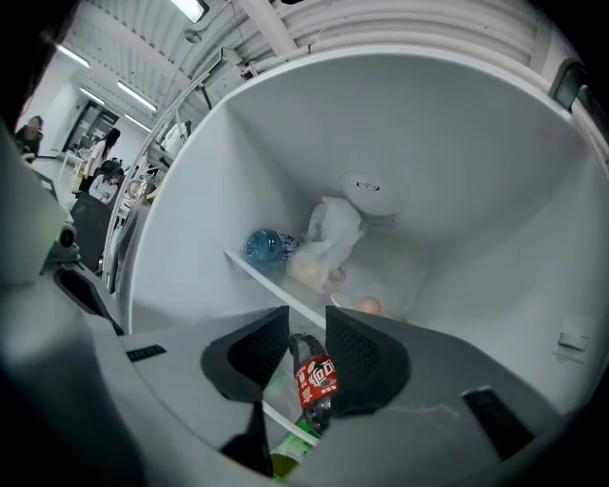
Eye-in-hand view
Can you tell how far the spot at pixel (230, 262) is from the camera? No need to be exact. 12 inches.
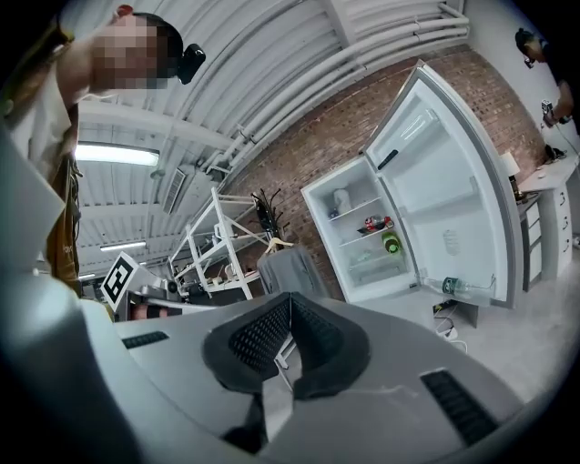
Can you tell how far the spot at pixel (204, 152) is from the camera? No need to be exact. 58 inches.
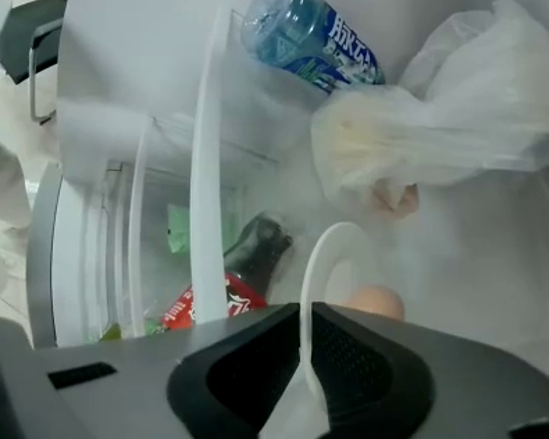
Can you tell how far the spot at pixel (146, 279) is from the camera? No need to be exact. 16 inches.
